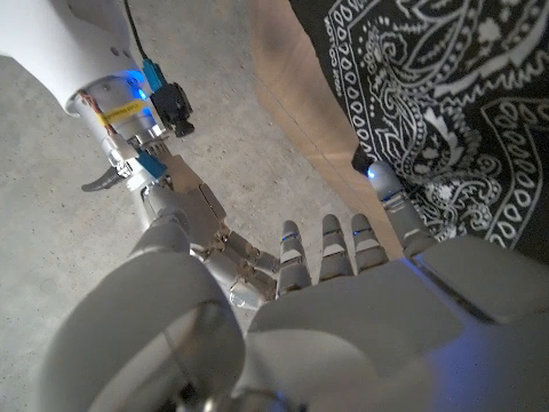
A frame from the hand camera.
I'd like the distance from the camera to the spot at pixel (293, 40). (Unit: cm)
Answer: 27.3 centimetres.
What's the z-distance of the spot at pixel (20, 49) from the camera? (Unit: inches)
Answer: 8.0 inches.
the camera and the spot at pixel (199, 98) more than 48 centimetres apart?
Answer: Yep.
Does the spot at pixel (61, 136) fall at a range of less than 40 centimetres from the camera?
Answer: Nope.
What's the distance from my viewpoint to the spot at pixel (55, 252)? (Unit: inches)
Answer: 29.7 inches.
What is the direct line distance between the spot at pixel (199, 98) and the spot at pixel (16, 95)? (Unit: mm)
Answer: 479 millimetres.
